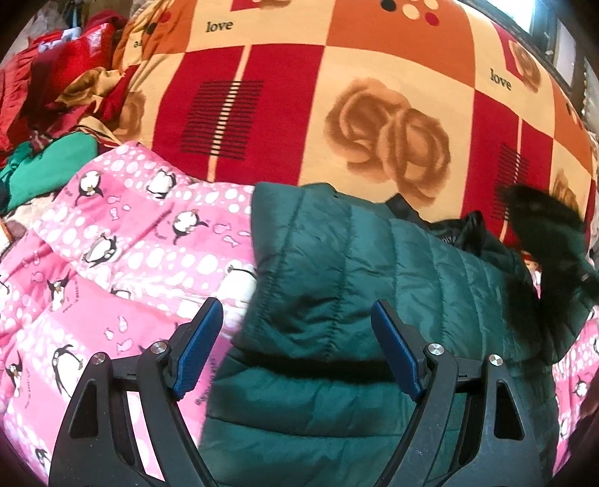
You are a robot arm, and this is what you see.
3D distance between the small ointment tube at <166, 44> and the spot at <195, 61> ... Not found
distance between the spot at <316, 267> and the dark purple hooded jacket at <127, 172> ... Not in view
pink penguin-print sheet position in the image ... <124, 255>
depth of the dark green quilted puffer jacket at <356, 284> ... 6.5 in
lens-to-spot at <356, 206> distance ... 9.2 in
